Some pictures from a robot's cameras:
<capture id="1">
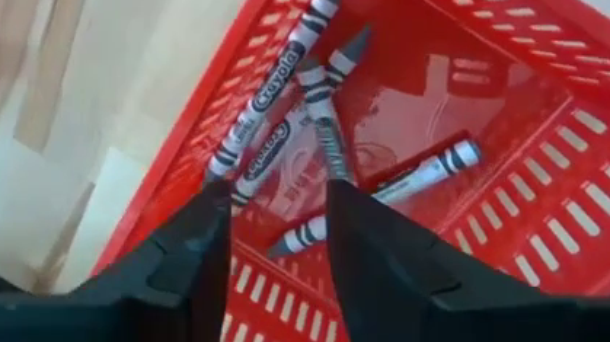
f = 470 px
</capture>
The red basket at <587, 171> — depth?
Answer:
It's 134 millimeters away.
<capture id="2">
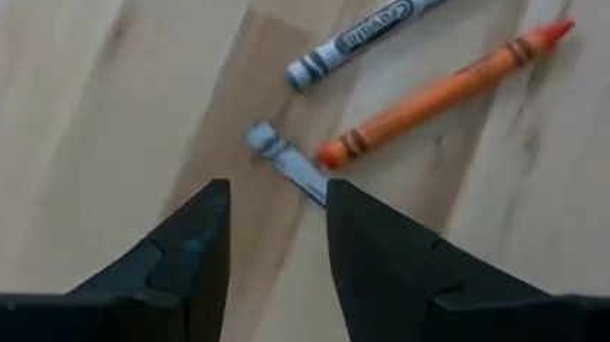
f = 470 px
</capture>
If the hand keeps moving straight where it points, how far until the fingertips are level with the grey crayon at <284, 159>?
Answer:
Estimated 43 millimeters.
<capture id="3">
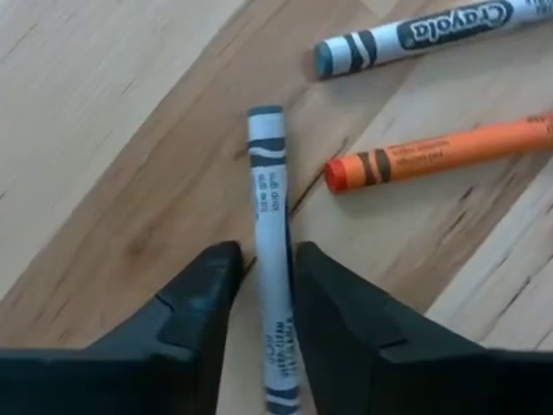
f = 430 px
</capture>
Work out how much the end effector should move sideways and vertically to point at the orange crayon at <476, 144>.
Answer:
It needs 43 millimeters to the right and 34 millimeters up.
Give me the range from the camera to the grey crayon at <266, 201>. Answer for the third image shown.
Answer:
The depth is 90 millimeters.
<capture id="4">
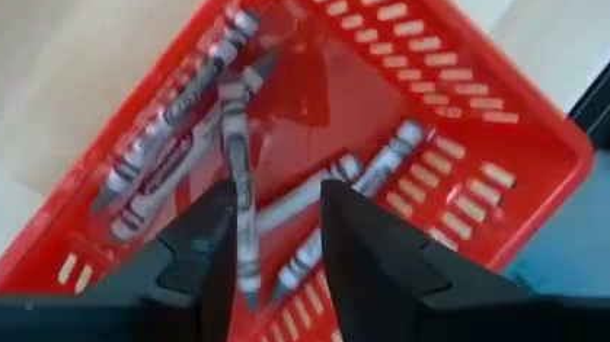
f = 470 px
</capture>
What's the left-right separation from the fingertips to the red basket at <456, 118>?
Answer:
67 millimeters to the right, more or less.
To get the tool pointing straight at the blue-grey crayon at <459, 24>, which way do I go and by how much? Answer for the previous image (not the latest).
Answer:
Correction is 39 millimeters to the right and 58 millimeters up.
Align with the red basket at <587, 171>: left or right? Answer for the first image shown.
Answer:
Right for the red basket at <587, 171>.
